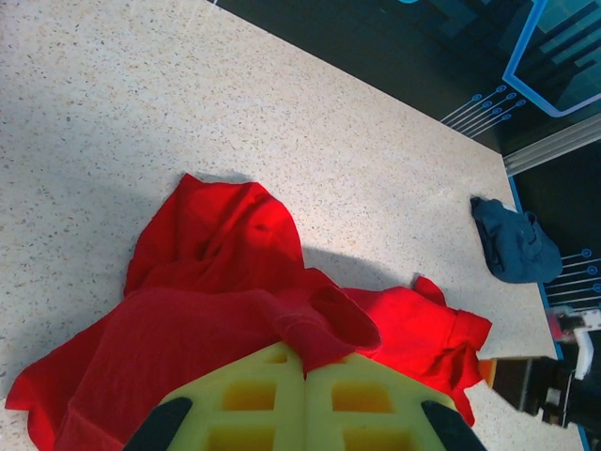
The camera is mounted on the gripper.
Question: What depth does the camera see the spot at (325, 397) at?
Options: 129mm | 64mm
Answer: 64mm

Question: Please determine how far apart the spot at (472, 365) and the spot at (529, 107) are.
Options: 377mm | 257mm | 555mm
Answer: 555mm

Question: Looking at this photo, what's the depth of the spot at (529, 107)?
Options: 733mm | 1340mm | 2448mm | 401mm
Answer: 733mm

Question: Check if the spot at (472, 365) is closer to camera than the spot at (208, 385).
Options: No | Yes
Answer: No

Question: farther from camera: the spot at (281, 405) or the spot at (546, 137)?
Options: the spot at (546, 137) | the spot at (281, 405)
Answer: the spot at (546, 137)

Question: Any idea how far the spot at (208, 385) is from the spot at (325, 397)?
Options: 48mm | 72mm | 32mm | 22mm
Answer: 22mm

